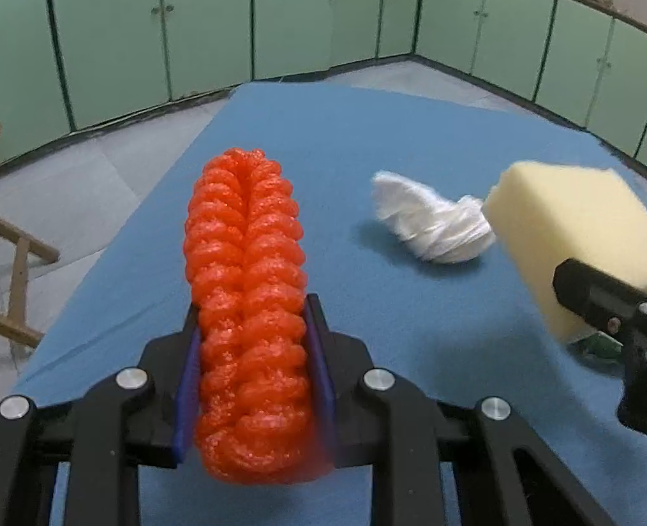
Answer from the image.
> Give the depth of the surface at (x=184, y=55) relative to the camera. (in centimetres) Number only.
136.2
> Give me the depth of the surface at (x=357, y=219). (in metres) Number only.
0.296
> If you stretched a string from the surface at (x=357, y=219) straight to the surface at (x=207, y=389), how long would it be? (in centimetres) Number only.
22.2
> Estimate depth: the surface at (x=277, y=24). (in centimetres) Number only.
156.7
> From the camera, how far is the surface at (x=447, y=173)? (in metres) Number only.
0.358
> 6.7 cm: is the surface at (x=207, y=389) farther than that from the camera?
yes
